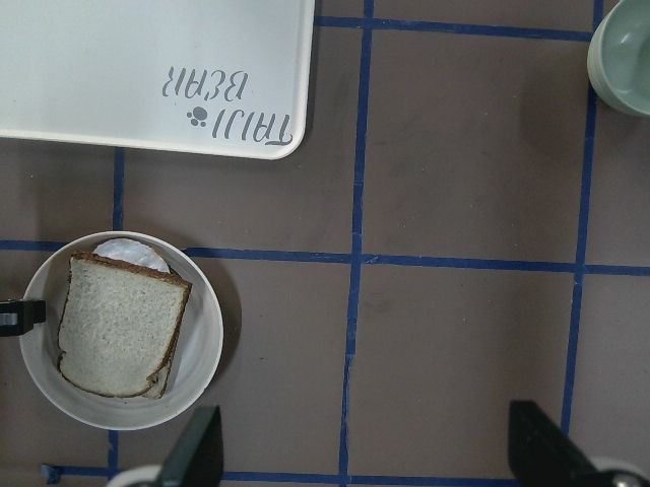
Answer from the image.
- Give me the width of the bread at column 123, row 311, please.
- Around 11 centimeters, I'd say.
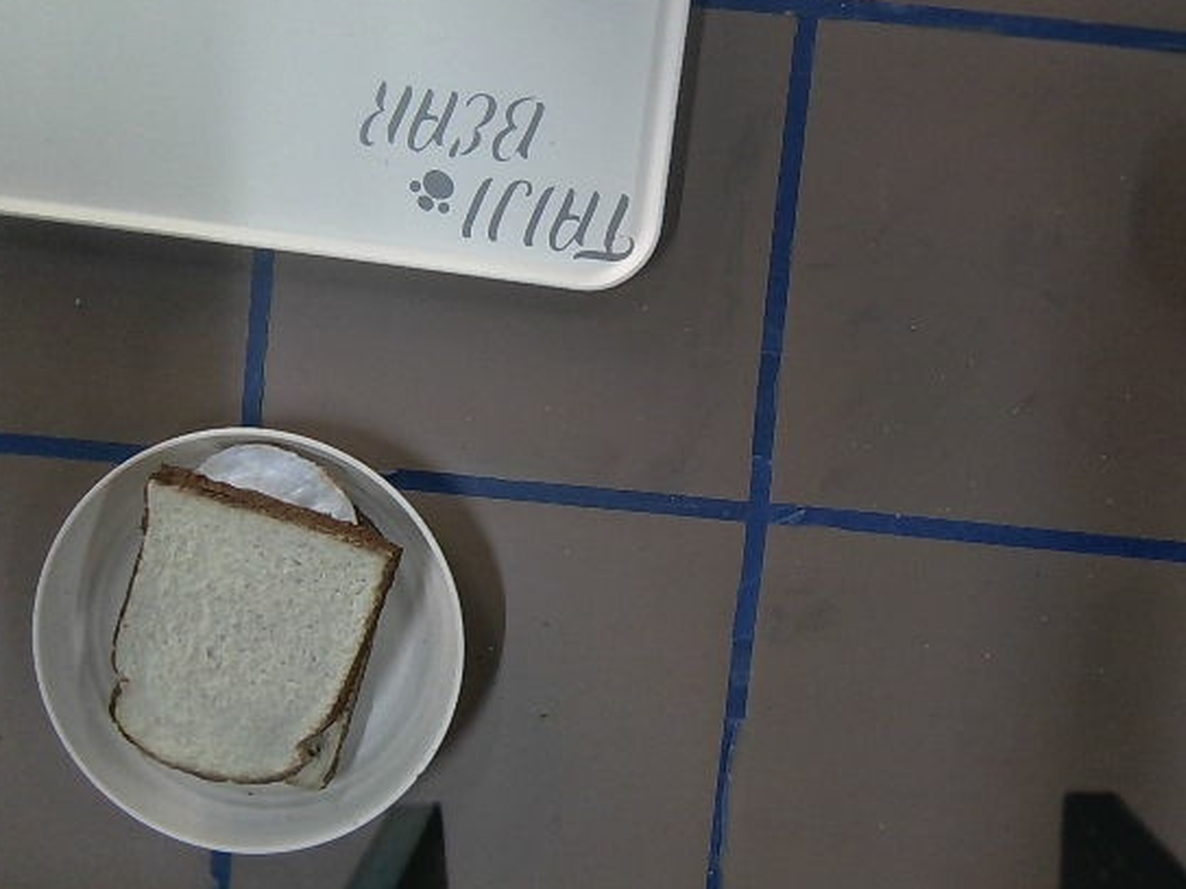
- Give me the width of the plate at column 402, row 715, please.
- Around 20 centimeters, I'd say.
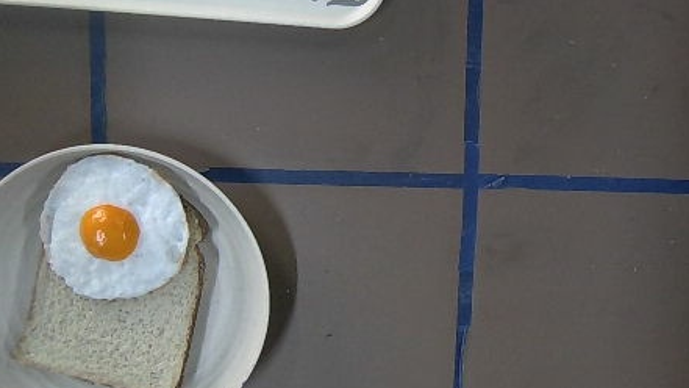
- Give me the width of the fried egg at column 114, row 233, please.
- Around 9 centimeters, I'd say.
